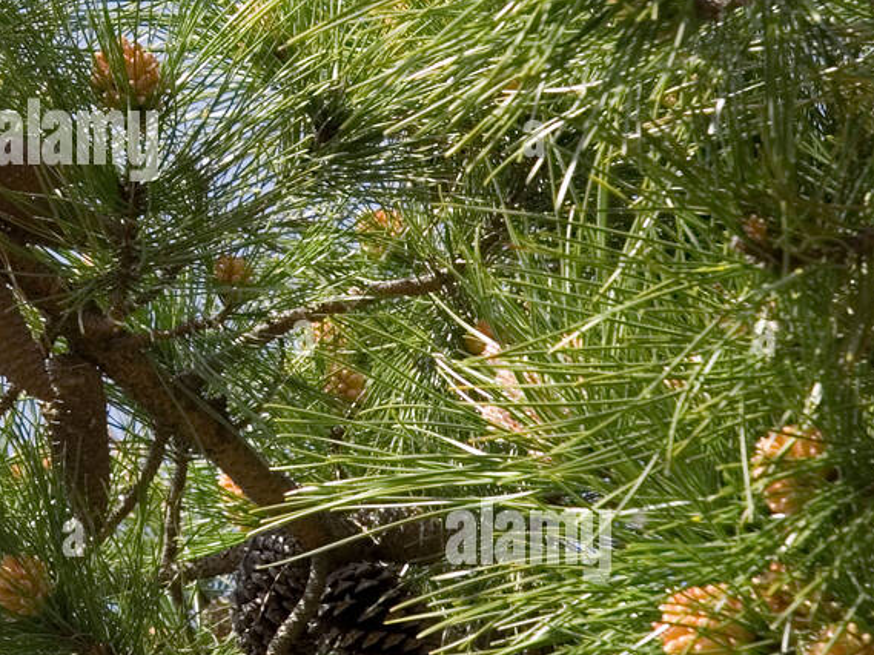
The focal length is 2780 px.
<question>need distance the twig located at column 349, row 303 to the brown pine cone located at column 375, row 634</question>
<answer>Close to 18cm.</answer>
<question>How far is the brown pine cone located at column 375, row 634 from where the picture was taken?</question>
<answer>Depth: 149cm.</answer>
<question>I need to know: is the twig located at column 349, row 303 nearer the camera than the point at column 688, row 478 is? Reply YES or NO.</question>
<answer>NO</answer>
<question>How far does the point at column 88, row 509 sit from the point at column 765, row 319?</question>
<answer>About 46cm.</answer>
<question>Which is the far one, the point at column 88, row 509 or the point at column 765, row 319?</question>
<answer>The point at column 88, row 509 is the more distant one.</answer>
<question>How far is the point at column 168, row 366 from where the picture was taken?</question>
<answer>Somewhere near 150cm.</answer>
<question>So how far is the point at column 688, row 478 from the point at column 168, row 366?</question>
<answer>39cm</answer>
